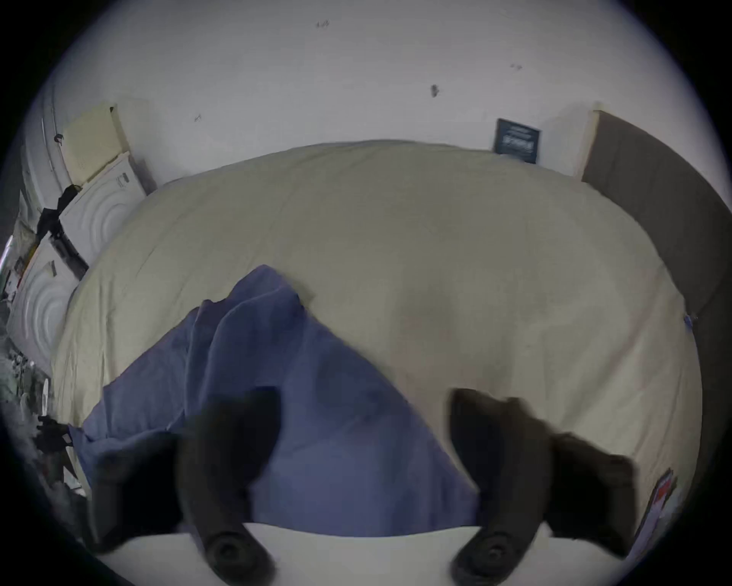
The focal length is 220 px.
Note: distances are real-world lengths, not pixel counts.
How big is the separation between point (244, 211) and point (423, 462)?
1.404 ft

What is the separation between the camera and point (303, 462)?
0.131 meters

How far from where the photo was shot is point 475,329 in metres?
0.163

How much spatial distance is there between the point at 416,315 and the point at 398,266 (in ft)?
0.193

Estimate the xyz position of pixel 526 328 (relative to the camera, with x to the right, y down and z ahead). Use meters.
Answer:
(0.141, 0.031, 0.156)

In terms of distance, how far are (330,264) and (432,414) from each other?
0.551 ft

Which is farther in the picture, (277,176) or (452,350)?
(277,176)

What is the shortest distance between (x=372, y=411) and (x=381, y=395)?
15 mm

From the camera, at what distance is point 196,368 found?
0.576ft

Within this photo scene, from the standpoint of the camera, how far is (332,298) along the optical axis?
19.5 centimetres

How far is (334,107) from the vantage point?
1.800ft

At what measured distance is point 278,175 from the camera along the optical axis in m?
0.433

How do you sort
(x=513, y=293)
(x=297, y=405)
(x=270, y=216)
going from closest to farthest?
(x=297, y=405)
(x=513, y=293)
(x=270, y=216)

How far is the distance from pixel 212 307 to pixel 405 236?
244mm

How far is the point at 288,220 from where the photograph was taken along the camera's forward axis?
0.289m

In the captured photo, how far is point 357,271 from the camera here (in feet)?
0.700

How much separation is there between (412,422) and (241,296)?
0.679 feet

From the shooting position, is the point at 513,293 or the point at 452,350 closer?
the point at 452,350

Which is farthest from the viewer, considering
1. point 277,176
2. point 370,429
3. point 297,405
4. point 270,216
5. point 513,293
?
point 277,176

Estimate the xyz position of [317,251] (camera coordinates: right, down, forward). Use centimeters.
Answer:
(-5.5, -4.7, 23.8)

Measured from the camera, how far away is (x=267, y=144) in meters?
0.665

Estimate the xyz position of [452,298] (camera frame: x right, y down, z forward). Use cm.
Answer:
(7.7, 0.5, 18.4)

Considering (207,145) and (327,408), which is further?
(207,145)
